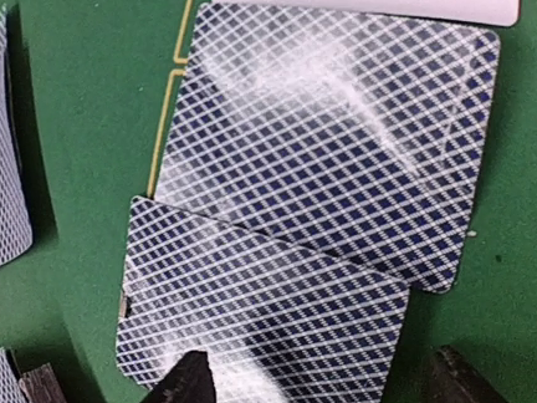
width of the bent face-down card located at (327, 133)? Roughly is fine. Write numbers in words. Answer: two inches
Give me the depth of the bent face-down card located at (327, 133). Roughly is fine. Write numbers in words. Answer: four inches
